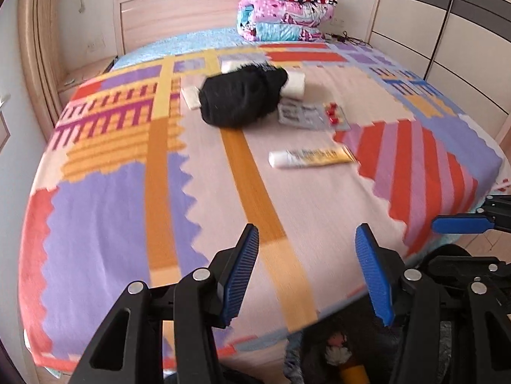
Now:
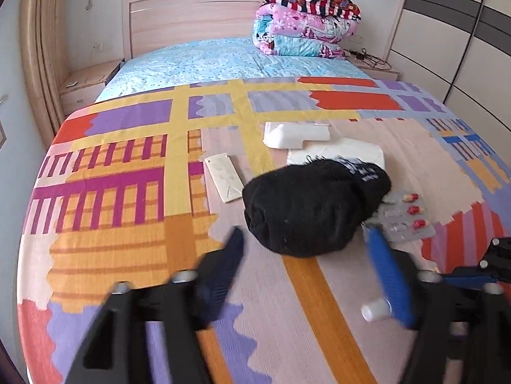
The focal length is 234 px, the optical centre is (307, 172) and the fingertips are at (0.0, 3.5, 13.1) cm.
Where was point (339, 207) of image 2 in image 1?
[246, 83]
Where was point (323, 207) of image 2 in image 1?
[237, 83]
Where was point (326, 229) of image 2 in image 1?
[238, 96]
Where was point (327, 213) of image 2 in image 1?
[239, 86]
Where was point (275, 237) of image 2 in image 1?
[212, 109]
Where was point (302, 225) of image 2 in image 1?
[225, 96]
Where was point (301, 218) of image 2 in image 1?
[225, 92]
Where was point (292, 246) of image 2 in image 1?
[221, 112]
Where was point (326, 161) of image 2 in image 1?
[247, 66]
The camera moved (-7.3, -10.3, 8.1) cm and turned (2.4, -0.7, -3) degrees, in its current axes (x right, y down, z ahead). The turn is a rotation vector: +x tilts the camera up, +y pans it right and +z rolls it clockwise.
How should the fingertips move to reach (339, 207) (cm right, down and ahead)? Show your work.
In image 1: (246, 83)
Lens distortion: too large to triangulate
Estimated depth ~ 13.9 cm
Right of the camera = (x - centre x) * depth / focal length = (339 - 307) * 13.9 / 234 = 1.9 cm
Down from the camera = (y - centre y) * depth / focal length = (207 - 172) * 13.9 / 234 = 2.1 cm
Offset = (right, down, depth) - fingertips = (1.9, 2.1, 13.9) - (0.0, 3.5, 13.1) = (1.9, -1.4, 0.8) cm
Between the fingers? maybe
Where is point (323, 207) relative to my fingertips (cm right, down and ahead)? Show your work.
In image 1: (237, 83)
Lens distortion: too large to triangulate
Estimated depth ~ 13.9 cm
Right of the camera = (x - centre x) * depth / focal length = (323 - 307) * 13.9 / 234 = 1.0 cm
Down from the camera = (y - centre y) * depth / focal length = (207 - 172) * 13.9 / 234 = 2.1 cm
Offset = (right, down, depth) - fingertips = (1.0, 2.1, 13.9) - (0.0, 3.5, 13.1) = (1.0, -1.4, 0.8) cm
Between the fingers? maybe
